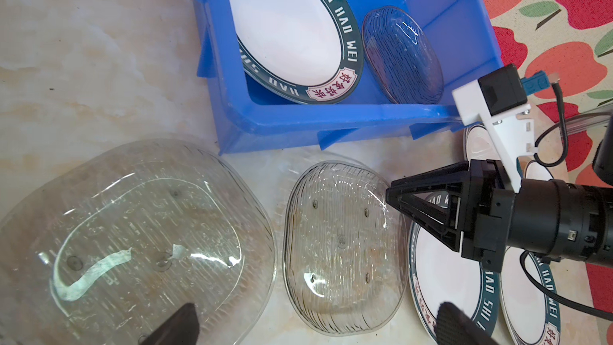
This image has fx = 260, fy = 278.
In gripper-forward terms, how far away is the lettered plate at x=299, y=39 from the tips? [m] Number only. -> 0.241
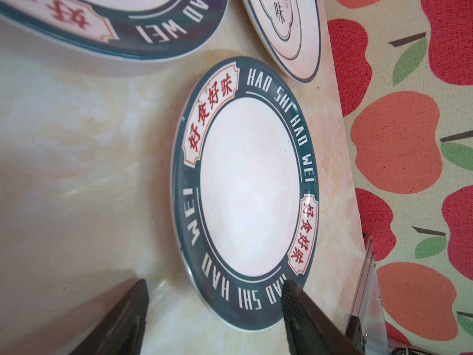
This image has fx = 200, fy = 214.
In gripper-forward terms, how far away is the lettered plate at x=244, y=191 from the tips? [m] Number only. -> 0.069
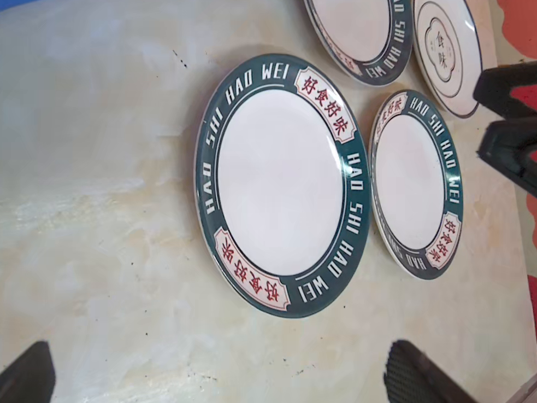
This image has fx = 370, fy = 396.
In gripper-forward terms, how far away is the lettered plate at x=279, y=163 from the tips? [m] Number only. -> 0.189
